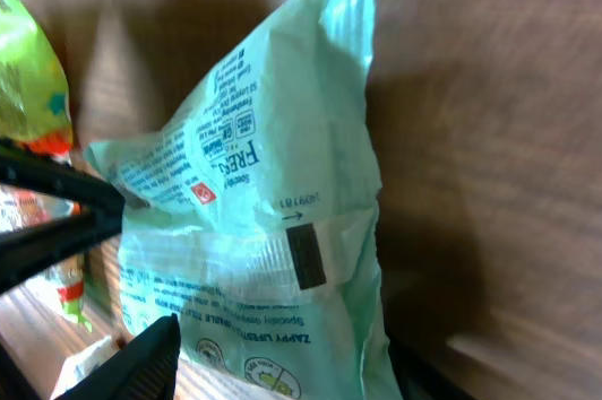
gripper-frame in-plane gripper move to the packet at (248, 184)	Left: 0.5 centimetres, then up: 4.0 centimetres
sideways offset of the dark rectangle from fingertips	Right: 0.7 centimetres
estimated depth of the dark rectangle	7.6 centimetres
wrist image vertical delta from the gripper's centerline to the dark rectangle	Up: 3.3 centimetres
